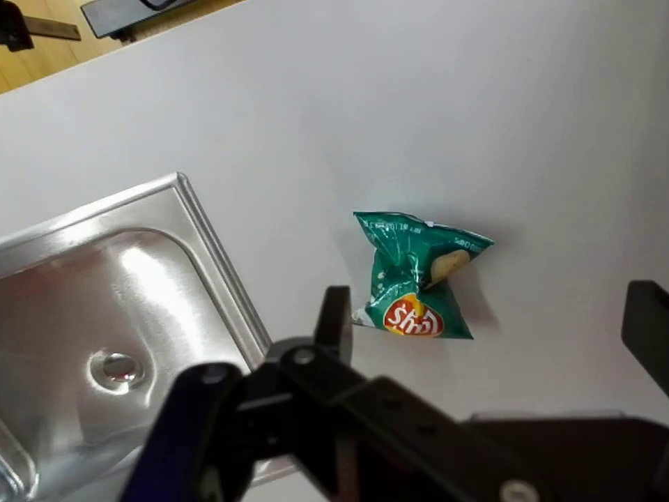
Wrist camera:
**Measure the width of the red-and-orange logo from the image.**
4.7 cm

